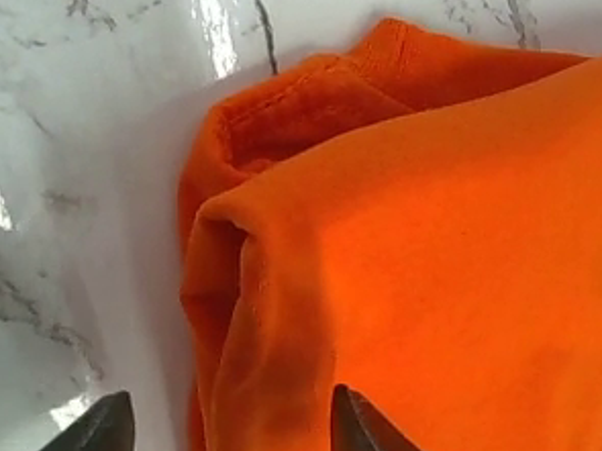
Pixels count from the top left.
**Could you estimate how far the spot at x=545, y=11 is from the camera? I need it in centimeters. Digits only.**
22.1

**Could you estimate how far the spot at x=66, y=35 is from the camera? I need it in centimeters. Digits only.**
13.8

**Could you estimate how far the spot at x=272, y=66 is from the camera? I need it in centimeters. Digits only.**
16.7

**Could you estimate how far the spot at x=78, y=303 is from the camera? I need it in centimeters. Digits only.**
14.8

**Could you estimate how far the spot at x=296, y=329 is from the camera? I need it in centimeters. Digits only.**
14.8

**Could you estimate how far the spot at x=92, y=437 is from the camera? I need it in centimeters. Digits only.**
10.9

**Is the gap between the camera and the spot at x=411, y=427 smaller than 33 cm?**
yes

